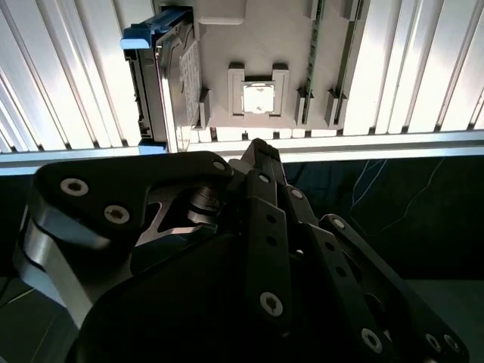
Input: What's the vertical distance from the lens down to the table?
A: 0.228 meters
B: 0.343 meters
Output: B
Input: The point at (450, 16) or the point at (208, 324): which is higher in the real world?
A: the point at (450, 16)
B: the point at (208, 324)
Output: B
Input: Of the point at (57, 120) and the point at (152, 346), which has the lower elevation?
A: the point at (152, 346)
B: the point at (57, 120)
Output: B
